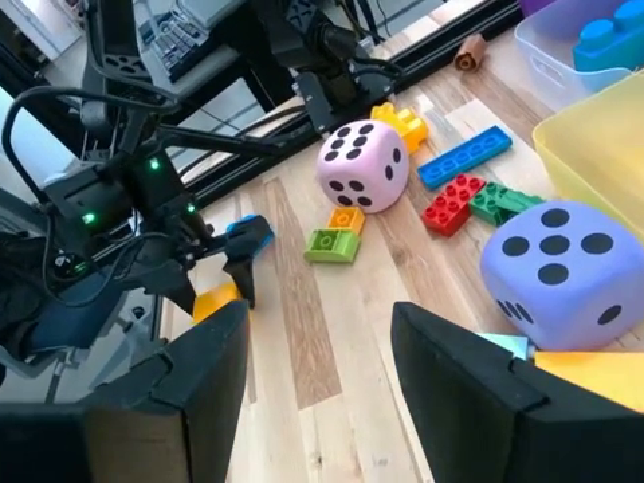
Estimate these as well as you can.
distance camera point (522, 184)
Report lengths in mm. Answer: 448 millimetres
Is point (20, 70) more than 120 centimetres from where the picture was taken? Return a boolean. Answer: False
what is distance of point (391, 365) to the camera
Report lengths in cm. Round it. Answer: 39 centimetres
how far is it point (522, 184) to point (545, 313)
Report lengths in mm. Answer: 197 millimetres
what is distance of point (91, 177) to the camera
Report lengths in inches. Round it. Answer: 16 inches
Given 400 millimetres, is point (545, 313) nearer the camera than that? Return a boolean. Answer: True
